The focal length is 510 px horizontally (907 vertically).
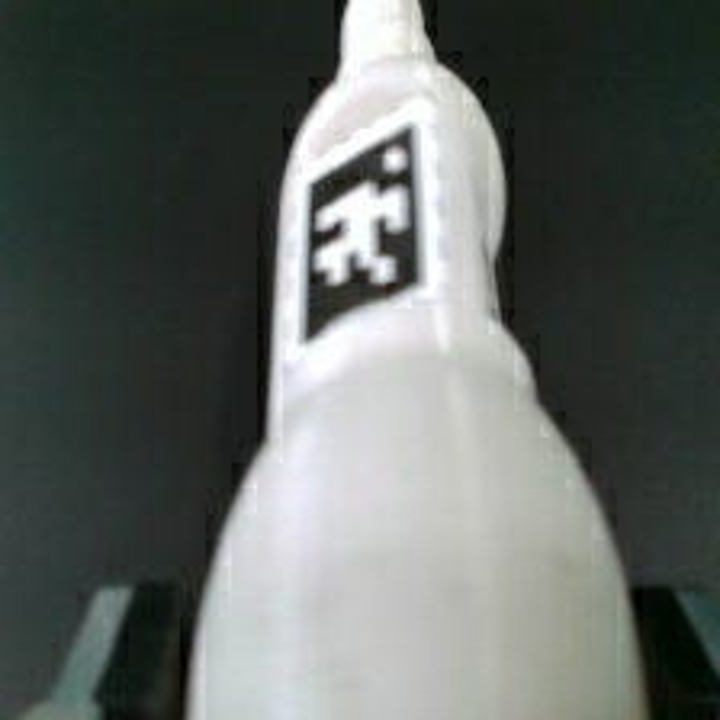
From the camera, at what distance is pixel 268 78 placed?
0.15 m

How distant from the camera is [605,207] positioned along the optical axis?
0.13 metres

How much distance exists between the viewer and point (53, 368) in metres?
0.13

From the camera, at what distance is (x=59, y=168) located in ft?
0.47

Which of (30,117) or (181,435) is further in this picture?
(30,117)

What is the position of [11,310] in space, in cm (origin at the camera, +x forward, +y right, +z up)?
(13.1, -9.1, 0.6)

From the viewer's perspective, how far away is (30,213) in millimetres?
139

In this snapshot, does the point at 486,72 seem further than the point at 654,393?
Yes

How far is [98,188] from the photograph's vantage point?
14.0 cm

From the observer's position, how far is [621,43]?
0.465 ft

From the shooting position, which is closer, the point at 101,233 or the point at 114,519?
the point at 114,519

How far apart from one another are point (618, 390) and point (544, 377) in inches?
0.64

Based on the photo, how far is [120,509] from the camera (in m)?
0.12

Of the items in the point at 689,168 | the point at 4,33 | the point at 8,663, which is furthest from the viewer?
the point at 4,33

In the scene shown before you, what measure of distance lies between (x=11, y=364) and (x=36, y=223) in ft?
0.08

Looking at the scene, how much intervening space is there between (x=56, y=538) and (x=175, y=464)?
0.03m

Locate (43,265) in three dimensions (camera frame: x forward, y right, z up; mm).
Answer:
(134, -85, 13)

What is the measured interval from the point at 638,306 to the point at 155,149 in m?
0.13

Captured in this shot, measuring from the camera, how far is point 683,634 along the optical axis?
7.2 cm

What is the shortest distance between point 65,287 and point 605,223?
138 mm

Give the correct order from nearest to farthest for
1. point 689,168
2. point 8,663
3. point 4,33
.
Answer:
point 8,663 → point 689,168 → point 4,33

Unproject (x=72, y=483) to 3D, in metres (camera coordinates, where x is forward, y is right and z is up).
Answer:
(0.118, -0.068, -0.017)

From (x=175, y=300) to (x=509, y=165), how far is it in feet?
0.29
